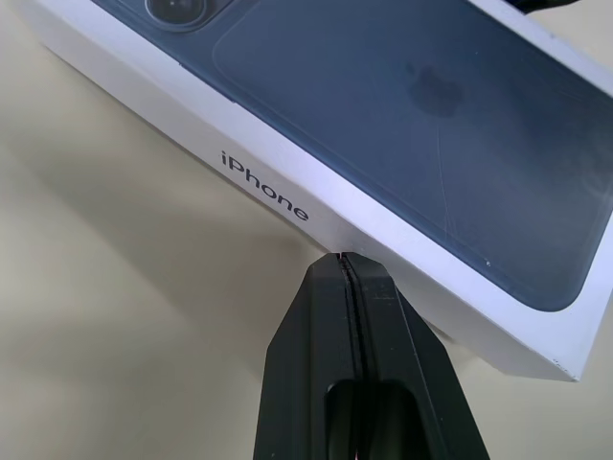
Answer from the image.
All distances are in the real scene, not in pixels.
**Question:** How far would I have to move to get from the spot at (278, 86) to the spot at (588, 192) in a straight line? Roughly is fine.
**Answer:** 9cm.

**Question:** How far would I have to move to get from the spot at (537, 265) to the spot at (386, 81) in a straight line? Roughly is fine.
**Answer:** 6cm.

**Question:** How far would I have to move to get from the spot at (67, 91) to the spot at (364, 320) in a straight line? Roughly is fine.
**Answer:** 11cm.

